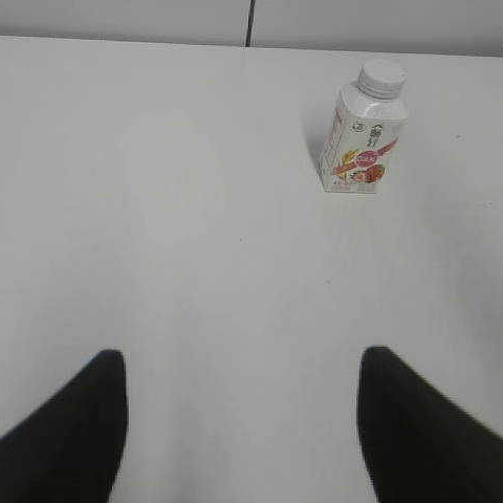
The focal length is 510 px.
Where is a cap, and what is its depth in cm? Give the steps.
Location: (381, 78)
Edge pixels: (360, 71), (402, 85)
Apparent size = √((402 - 360)² + (85 - 71)²) = 44 px
Actual size ≈ 3.4 cm
Distance from the camera = focal length · actual size / apparent size = 510 · 3.4 / 44 = 39.4 cm
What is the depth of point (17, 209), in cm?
43.7
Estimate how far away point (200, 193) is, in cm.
45.7
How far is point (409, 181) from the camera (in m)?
0.48
